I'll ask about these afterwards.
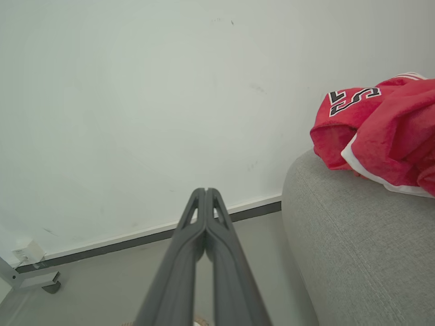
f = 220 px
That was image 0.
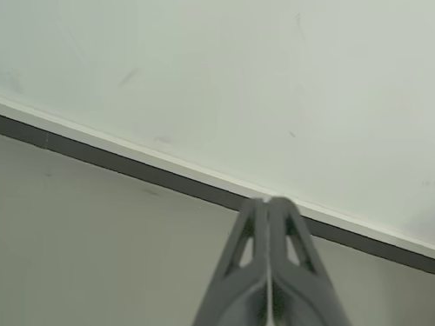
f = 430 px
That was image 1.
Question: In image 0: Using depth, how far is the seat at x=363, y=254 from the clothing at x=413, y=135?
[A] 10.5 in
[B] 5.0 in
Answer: [B]

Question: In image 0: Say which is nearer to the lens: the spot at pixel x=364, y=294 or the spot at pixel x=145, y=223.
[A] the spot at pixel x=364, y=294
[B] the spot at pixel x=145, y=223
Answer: [A]

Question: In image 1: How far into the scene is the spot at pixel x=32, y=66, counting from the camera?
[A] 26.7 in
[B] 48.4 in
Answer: [A]

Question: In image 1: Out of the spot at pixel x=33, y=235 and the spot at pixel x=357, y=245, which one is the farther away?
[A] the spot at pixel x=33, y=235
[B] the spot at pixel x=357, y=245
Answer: [B]

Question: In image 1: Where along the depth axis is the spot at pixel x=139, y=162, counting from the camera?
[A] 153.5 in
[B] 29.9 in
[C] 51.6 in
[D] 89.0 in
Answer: [B]

